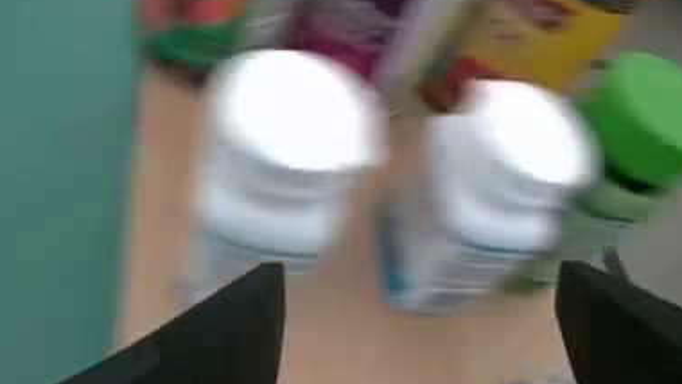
Checking alignment with the large white cap at (295,110): does the arm go left or right?
1. left 2. right
Answer: 1
What up/down adjustment of the end effector, in its own frame, centers it on the large white cap at (295,110)?
1. up by 2.2 centimeters 2. down by 2.2 centimeters
Answer: 1
how much further forward from the fingertips to the large white cap at (295,110)
1. 4.4 centimeters 2. 9.1 centimeters
Answer: 1
